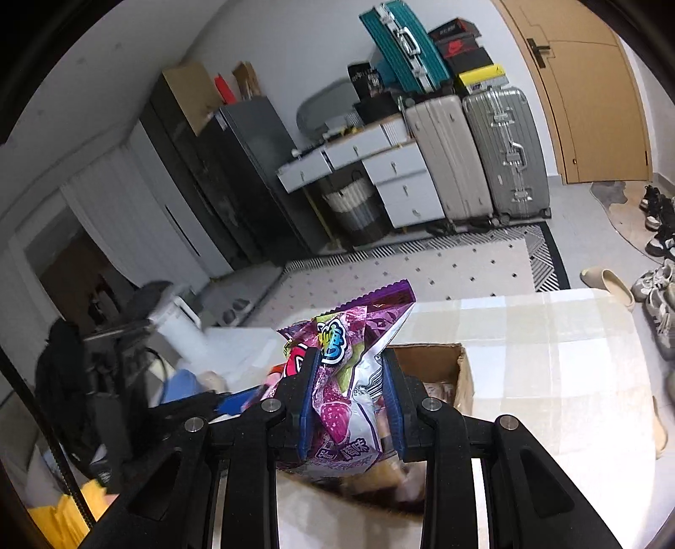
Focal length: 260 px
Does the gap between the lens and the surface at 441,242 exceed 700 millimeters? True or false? true
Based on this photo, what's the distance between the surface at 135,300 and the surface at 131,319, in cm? 31.9 centimeters
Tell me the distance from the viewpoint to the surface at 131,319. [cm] 145.9 centimeters
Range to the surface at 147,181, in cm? 257.0 centimeters
